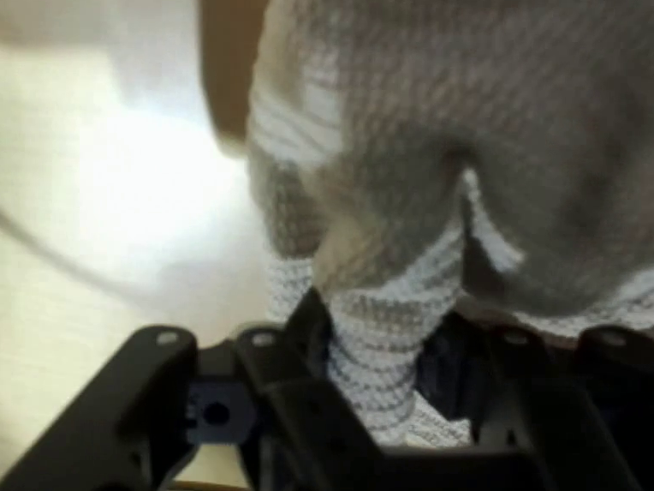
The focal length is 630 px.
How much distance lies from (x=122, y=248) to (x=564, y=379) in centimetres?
11.4

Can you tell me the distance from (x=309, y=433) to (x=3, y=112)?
10.4 centimetres

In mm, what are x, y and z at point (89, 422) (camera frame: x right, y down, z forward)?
(-37, 28, 94)

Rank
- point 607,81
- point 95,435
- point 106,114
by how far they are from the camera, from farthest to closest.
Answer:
1. point 106,114
2. point 607,81
3. point 95,435

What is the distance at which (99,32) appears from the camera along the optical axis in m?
0.127

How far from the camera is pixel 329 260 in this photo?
0.133 metres

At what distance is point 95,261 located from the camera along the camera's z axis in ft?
0.562

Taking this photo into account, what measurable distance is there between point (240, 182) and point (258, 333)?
0.045 metres

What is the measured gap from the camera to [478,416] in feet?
0.336

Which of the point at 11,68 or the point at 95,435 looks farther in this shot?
the point at 11,68

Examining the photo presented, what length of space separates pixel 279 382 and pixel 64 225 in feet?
0.291

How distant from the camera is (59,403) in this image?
0.726ft

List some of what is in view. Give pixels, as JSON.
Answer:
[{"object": "cloth", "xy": [535, 85]}]

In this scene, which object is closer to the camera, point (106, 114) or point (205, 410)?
point (205, 410)

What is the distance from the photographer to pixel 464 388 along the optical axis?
10.8 centimetres

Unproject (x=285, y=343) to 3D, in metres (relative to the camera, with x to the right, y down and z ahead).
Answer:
(-0.008, 0.019, 0.124)

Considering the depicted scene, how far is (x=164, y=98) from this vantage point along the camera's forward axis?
5.42 inches

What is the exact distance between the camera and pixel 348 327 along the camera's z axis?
0.423 feet
